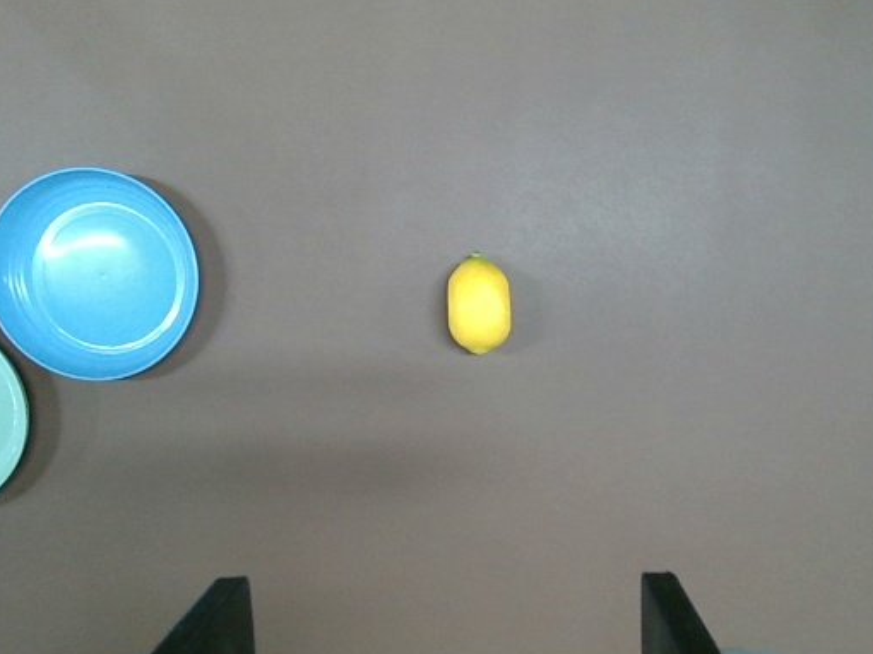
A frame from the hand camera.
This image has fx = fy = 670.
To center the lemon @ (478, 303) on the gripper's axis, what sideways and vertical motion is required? 3 millimeters to the right; 44 millimeters up.
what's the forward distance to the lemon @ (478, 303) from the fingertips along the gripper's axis 430 millimeters.
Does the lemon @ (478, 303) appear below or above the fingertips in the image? Above.
